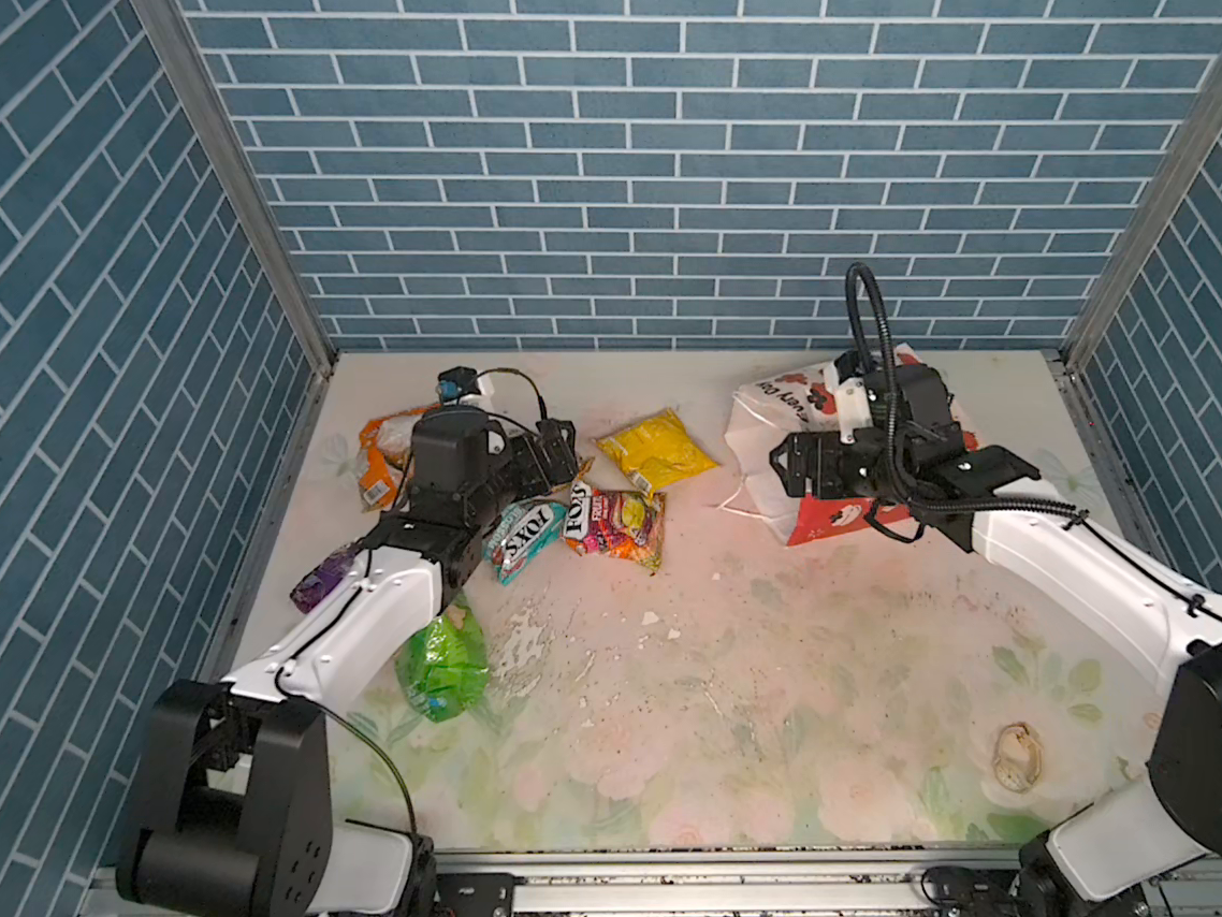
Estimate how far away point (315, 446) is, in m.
1.15
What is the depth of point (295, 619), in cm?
94.1
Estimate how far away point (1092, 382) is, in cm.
126.6
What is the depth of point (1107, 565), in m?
0.53
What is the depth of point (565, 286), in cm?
119.1
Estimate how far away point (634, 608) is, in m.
0.97
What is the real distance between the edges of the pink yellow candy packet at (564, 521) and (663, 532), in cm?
12.7
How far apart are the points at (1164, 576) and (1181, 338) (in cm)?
66.7
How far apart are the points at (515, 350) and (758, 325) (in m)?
0.40
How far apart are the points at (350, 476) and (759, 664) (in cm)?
61.1
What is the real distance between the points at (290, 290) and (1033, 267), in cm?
109.4
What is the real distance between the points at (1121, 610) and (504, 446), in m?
0.55
